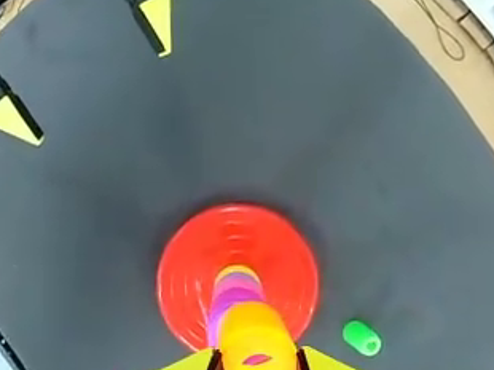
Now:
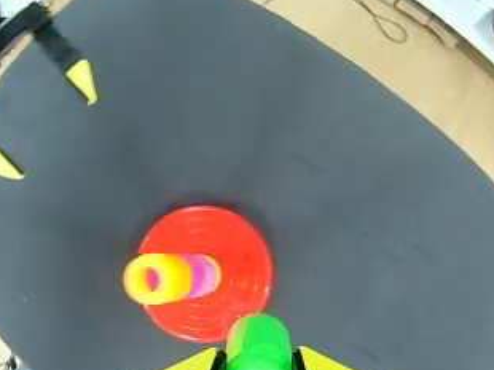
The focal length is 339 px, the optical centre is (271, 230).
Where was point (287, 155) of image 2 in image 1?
[357, 169]
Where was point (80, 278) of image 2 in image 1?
[87, 258]
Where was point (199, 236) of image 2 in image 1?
[241, 243]
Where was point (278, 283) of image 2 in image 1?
[321, 305]
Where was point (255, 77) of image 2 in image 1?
[338, 70]
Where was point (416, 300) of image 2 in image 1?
[444, 350]
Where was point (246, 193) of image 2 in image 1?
[303, 202]
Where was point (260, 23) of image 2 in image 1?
[352, 10]
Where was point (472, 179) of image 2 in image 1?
out of view
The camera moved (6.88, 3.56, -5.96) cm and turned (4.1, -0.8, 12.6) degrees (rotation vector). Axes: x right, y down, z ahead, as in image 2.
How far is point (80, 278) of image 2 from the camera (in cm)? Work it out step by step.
In image 1: (87, 258)
Lens distortion: too large to triangulate
Depth by eye ≈ 40.5 cm
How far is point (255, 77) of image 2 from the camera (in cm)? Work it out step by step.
In image 1: (338, 70)
Lens distortion: too large to triangulate
Depth by eye ≈ 45.0 cm
